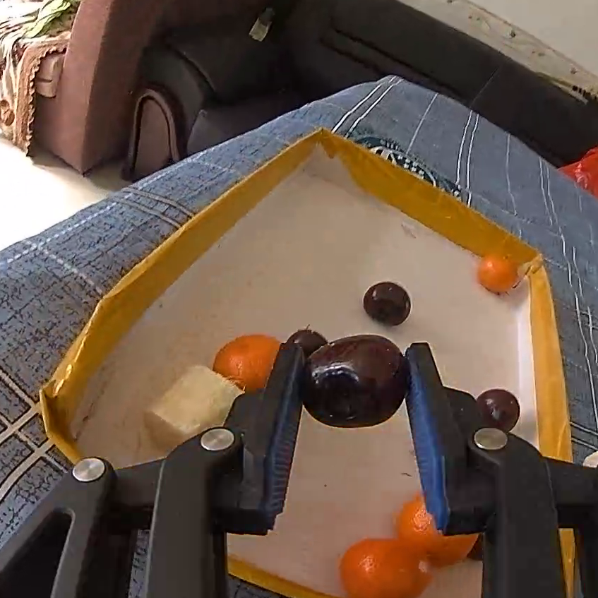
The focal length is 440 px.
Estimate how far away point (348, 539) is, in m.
0.156
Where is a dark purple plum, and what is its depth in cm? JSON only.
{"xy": [354, 381], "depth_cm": 10.7}
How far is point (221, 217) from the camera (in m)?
0.244
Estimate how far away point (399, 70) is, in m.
1.527
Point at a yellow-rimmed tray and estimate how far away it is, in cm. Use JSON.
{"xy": [74, 359], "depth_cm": 12.6}
